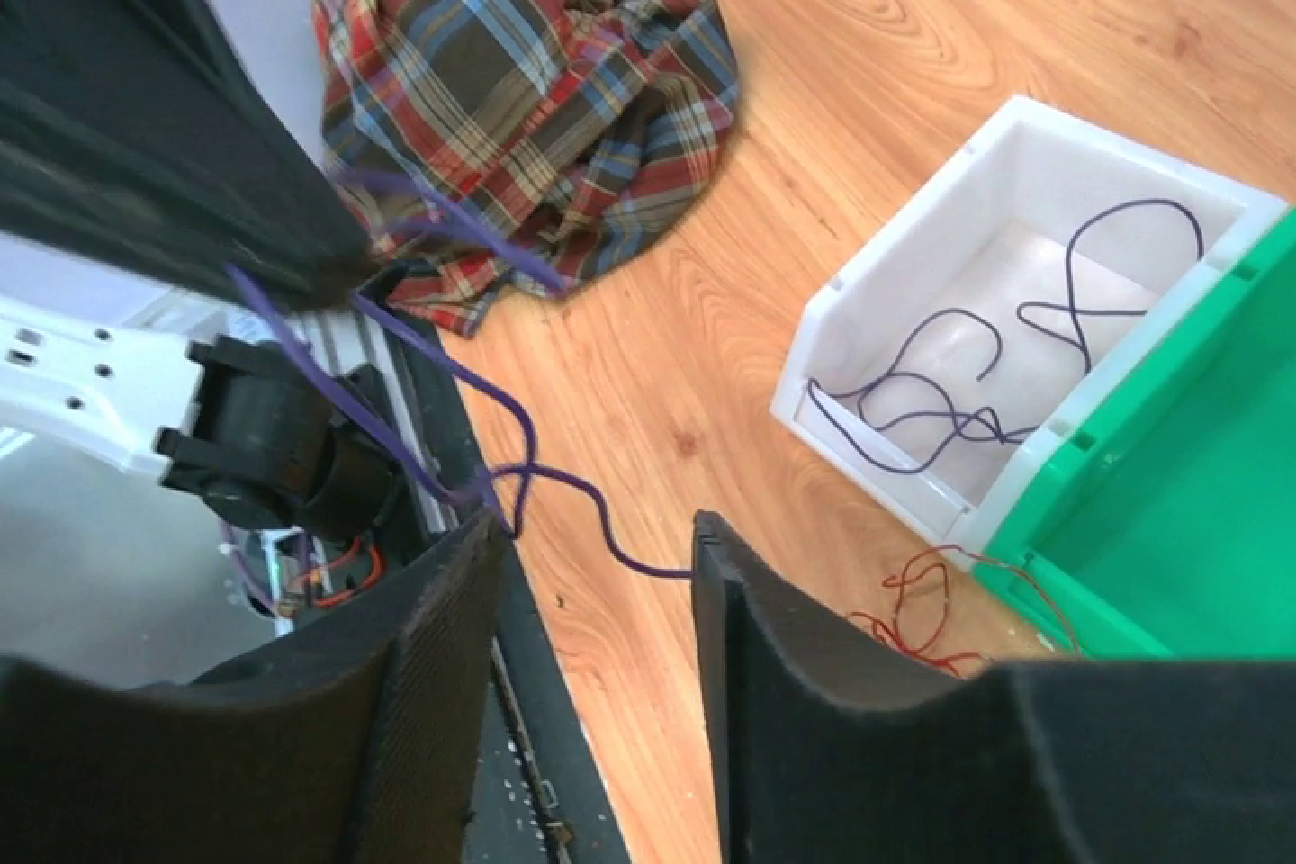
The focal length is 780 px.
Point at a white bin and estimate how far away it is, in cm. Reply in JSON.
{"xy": [969, 252], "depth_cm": 38.8}
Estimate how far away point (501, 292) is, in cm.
53.3
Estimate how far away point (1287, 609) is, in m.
0.30
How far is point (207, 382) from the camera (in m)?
0.37
